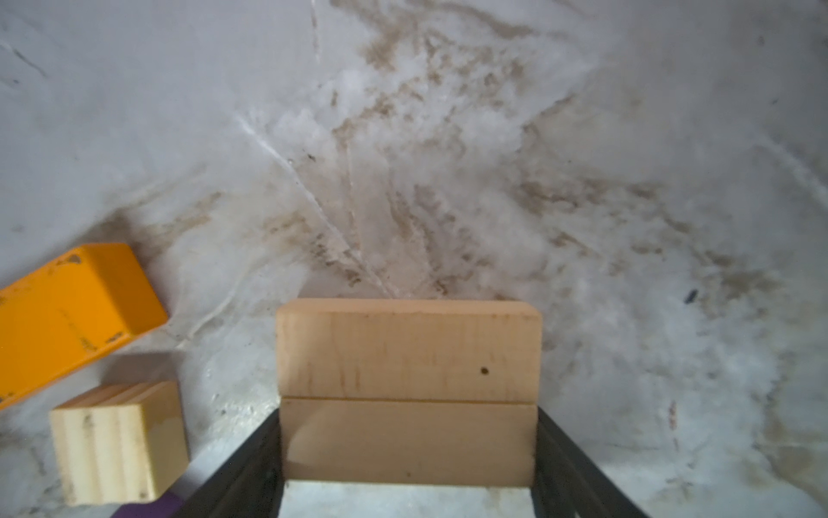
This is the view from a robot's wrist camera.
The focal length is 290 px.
(1) To point the jaws dead-on at the yellow-orange block near (82, 306), how much should they move horizontally and vertically in the tool frame? Answer in a sentence.
Solution: The horizontal and vertical correction to target the yellow-orange block near (82, 306) is 3.7 inches to the left and 1.5 inches up.
(2) How far is the tan cube near (116, 428) from the end effector fingertips? Answer in a sentence.
Solution: The separation between the fingertips and the tan cube near (116, 428) measures 3.4 inches.
(3) how far forward along the approach axis is the yellow-orange block near (82, 306) relative to the finger tips
Answer in a sentence.
Solution: Depth-wise, along the approach, the yellow-orange block near (82, 306) lies in front of the fingers by 0.3 inches.
